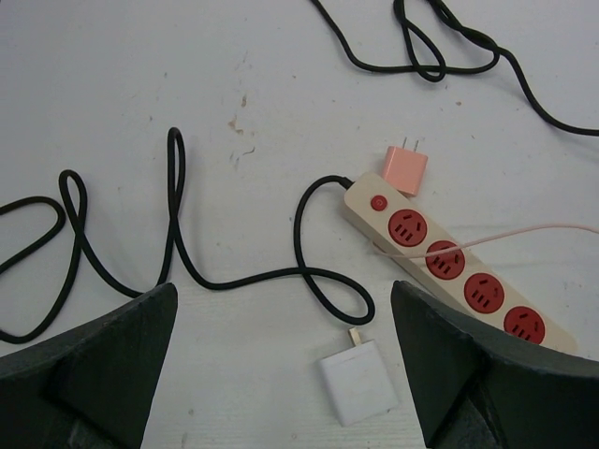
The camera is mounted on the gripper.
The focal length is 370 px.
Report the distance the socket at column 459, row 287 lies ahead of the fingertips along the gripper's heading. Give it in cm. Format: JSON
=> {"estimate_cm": 9.7}
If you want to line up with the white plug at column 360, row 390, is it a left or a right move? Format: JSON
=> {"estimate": "right"}
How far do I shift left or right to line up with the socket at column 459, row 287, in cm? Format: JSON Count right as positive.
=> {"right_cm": 14.8}
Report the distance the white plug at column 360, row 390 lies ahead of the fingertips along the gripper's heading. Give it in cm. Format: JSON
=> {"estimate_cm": 1.8}
